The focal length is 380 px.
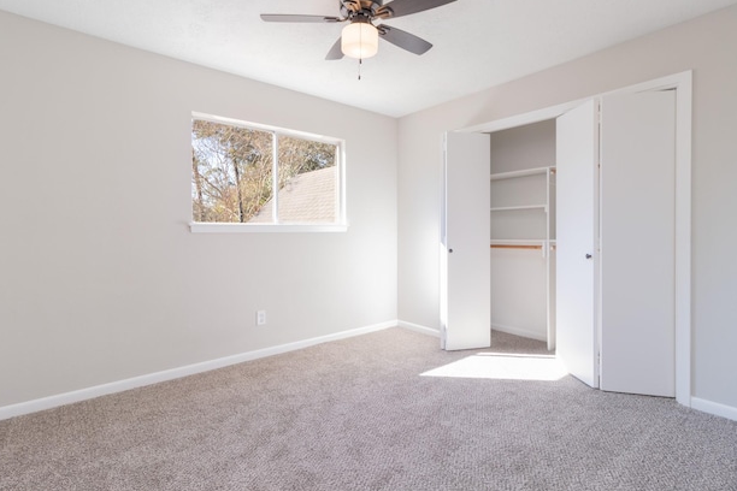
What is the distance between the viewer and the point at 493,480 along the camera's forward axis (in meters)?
1.73

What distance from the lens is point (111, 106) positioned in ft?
8.96

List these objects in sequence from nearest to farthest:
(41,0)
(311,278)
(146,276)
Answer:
(41,0), (146,276), (311,278)

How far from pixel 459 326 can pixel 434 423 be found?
60.5 inches

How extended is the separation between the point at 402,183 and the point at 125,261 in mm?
2895

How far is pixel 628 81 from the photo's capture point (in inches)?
107

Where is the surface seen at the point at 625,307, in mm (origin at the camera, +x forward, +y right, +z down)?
(2640, 1791, 431)

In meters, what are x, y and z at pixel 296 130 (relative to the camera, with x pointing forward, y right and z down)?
(3.74, -0.70, -1.12)

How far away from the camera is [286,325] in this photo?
3694 mm

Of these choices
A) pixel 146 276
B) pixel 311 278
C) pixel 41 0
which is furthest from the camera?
pixel 311 278

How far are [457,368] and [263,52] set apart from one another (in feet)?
9.58

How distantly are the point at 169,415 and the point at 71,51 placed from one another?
2478mm

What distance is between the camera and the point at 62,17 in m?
2.43

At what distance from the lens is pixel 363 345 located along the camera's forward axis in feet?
12.6

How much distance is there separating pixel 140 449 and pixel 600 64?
3913 millimetres

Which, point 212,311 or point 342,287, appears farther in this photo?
point 342,287

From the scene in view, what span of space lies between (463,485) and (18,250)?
2.89 metres

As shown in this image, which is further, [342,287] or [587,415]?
[342,287]

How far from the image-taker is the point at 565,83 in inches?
121

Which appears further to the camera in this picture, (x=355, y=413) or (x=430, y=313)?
(x=430, y=313)

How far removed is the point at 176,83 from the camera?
9.89 ft

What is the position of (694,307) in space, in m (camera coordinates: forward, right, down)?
(2.42, 2.09, 0.40)

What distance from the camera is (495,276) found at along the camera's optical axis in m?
4.44
